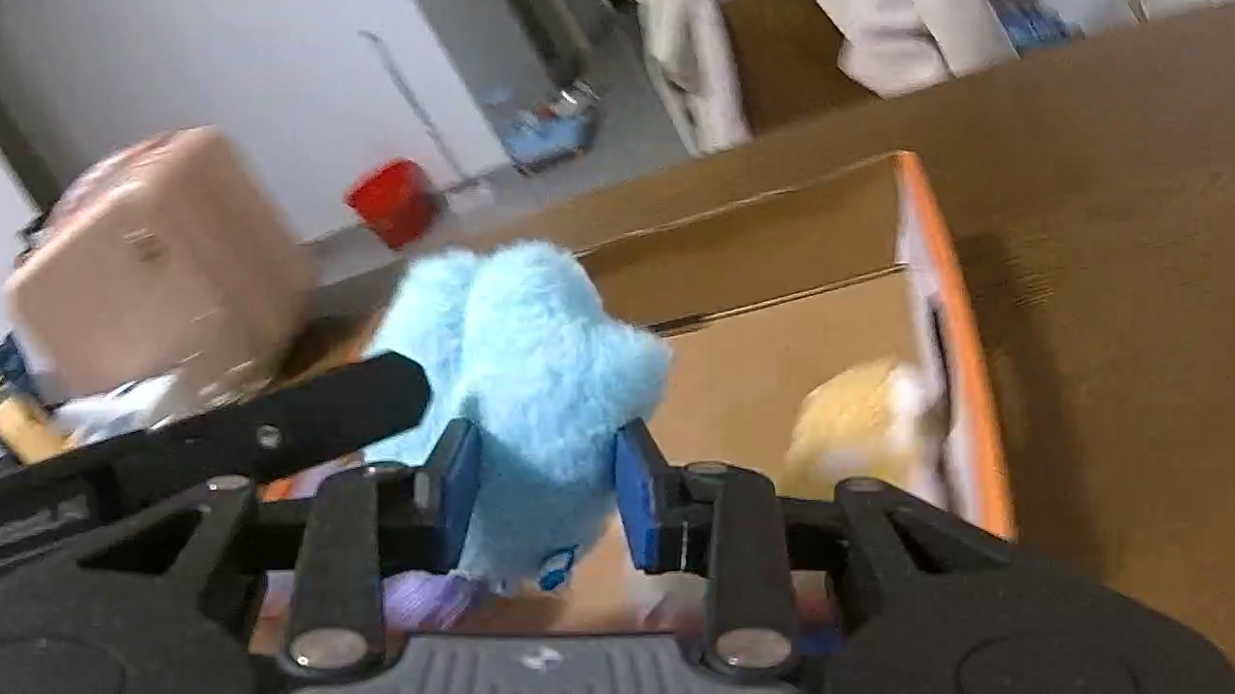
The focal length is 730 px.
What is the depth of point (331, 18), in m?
2.738
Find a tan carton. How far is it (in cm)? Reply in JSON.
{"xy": [155, 256], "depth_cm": 57.0}
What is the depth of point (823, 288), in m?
0.373
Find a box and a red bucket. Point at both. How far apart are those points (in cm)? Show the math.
Box: pixel (786, 344), depth ≈ 35.8 cm
Red bucket: pixel (393, 198), depth ≈ 299.1 cm
Offset across the image ≈ 83.3 cm
Depth offset = 299.1 - 35.8 = 263.3 cm
Straight-line distance = √(offset across the image² + depth offset²) = √(83.3² + 263.3²) = 276.2 cm
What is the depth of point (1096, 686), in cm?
4.0
